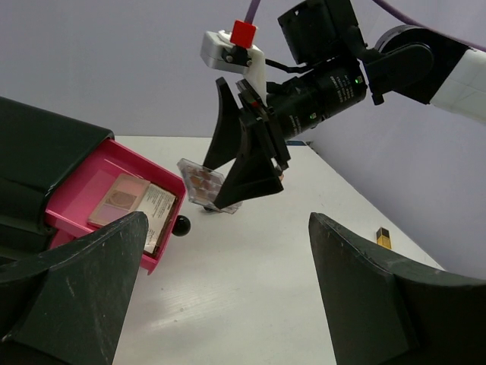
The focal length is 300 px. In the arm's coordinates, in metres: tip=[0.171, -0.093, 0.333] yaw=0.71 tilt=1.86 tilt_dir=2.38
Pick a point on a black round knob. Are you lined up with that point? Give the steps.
Black round knob: pixel (183, 227)
Going straight down, the gripper lands: below the picture
Error right in the picture ≈ -0.011 m
Error up in the picture ≈ 0.222 m
Picture right, in the arm's axes = (cos(yaw), sin(yaw)) = (cos(0.71), sin(0.71)) = (0.758, 0.652)
Picture up, in the arm's axes = (-sin(yaw), cos(yaw)) = (-0.652, 0.758)
Move = error right × picture right + error up × picture up = -0.011 × (0.758, 0.652) + 0.222 × (-0.652, 0.758) = (-0.153, 0.161) m
New position = tip + move = (0.171, -0.093) + (-0.153, 0.161) = (0.018, 0.068) m
Distance to move = √((-0.153)² + 0.161²) = 0.222 m
Lined up (within 0.02 m)? 0.222 ≥ 0.02, so no
